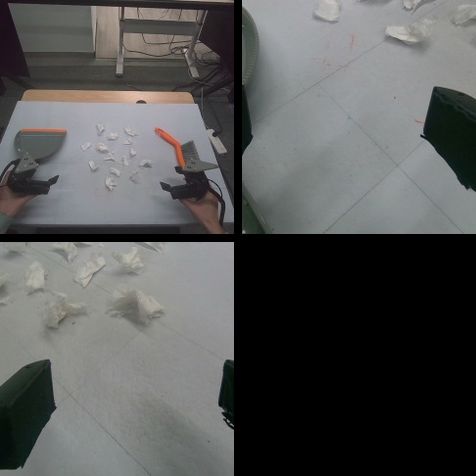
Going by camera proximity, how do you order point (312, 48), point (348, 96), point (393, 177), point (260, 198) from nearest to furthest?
1. point (260, 198)
2. point (393, 177)
3. point (348, 96)
4. point (312, 48)

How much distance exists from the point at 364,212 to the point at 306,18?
7.51 inches

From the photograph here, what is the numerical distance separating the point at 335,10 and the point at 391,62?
8.8 cm

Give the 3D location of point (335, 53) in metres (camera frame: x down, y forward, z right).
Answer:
(-0.060, 0.197, -0.022)

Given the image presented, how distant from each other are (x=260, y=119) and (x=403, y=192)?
115 millimetres

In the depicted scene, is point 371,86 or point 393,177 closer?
point 393,177

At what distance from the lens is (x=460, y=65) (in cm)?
20.7

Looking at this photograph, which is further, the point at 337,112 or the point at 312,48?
the point at 312,48

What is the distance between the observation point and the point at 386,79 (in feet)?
0.62

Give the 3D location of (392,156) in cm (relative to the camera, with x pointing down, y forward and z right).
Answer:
(2.8, 15.6, 2.3)

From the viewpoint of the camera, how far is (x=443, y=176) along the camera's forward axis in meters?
0.15

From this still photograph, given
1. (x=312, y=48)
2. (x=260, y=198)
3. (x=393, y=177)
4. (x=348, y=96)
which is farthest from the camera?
(x=312, y=48)

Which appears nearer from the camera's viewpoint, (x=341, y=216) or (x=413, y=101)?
(x=341, y=216)

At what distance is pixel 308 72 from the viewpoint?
0.598 ft

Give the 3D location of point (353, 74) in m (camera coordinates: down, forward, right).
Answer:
(-0.037, 0.188, -0.005)

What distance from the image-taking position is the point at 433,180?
0.499ft

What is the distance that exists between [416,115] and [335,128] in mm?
65

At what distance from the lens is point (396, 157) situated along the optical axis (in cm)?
15.6

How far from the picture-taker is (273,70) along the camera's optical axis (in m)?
0.18

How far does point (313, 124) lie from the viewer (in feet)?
0.52

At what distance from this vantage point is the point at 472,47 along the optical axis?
0.726ft

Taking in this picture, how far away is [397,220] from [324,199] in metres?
0.05

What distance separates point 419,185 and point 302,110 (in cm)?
10.0
